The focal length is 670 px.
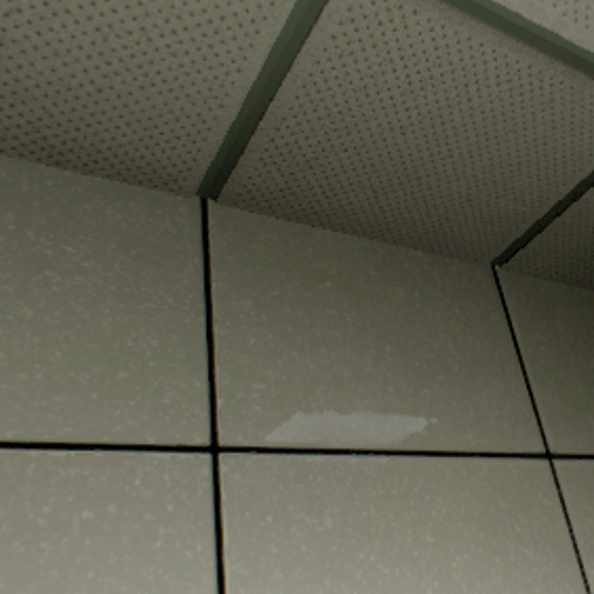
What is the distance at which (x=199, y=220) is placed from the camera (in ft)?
5.99

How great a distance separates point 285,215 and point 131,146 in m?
0.45

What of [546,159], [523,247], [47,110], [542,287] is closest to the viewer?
[47,110]

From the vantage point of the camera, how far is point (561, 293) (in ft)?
7.70

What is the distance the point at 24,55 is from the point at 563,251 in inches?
64.9

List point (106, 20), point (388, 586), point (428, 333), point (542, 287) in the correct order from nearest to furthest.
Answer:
point (106, 20) → point (388, 586) → point (428, 333) → point (542, 287)

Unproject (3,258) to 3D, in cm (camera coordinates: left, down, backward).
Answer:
(58, -8, -156)

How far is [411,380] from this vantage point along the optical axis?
1834 millimetres

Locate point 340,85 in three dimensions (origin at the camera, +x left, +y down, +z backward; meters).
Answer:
(-0.11, -0.48, -1.55)

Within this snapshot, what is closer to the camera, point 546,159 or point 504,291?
point 546,159

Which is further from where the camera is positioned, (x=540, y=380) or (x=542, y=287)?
(x=542, y=287)

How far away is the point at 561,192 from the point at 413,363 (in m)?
0.69

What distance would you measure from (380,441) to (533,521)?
1.65 feet

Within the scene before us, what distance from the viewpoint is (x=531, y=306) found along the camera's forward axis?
2232 mm

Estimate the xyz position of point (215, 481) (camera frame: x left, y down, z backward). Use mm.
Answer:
(151, 384, -1472)

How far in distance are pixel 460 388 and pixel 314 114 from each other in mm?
858

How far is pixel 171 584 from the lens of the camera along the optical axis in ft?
4.38

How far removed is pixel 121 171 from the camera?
176 cm

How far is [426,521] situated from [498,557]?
0.73ft

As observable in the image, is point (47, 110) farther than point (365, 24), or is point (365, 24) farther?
point (47, 110)

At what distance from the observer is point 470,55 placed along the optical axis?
149 cm

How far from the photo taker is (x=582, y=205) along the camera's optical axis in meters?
1.99

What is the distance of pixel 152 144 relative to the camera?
168 cm
